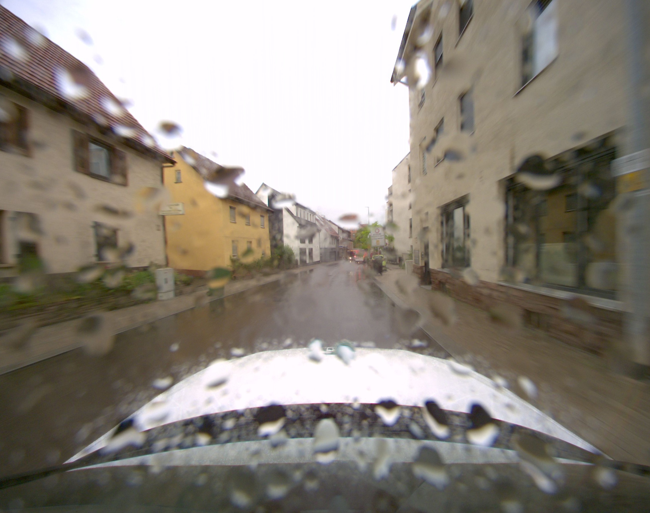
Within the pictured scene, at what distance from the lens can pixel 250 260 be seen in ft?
56.5

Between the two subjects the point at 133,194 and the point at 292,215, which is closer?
the point at 133,194

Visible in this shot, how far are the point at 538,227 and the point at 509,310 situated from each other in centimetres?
179

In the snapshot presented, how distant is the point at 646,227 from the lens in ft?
9.24

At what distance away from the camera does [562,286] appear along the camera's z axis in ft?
13.6

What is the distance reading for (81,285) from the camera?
6717 millimetres

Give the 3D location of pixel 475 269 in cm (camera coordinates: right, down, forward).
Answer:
(387, 37, 644)

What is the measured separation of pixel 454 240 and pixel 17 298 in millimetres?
12481

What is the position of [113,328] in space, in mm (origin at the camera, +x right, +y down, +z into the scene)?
(-4983, 1678, 5612)

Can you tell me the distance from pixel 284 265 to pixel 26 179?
71.8 feet

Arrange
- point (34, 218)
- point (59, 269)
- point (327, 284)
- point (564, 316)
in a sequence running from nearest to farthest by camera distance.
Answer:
point (564, 316) < point (34, 218) < point (59, 269) < point (327, 284)

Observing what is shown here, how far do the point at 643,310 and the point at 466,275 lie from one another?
4086 mm

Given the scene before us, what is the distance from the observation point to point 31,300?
555 centimetres

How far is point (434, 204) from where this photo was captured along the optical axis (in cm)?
917

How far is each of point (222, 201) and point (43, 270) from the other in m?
10.7

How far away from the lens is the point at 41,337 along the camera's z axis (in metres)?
5.03

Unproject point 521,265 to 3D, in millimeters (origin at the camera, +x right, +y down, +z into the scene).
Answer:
(4378, 238, 5534)

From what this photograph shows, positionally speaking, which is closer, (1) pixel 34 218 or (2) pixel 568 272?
(2) pixel 568 272

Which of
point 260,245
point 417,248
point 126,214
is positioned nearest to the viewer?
point 126,214

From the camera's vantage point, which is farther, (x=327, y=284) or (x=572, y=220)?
(x=327, y=284)

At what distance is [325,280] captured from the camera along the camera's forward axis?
15.2 metres

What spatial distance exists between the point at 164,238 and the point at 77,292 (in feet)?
14.8

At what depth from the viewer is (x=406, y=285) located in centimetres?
1154
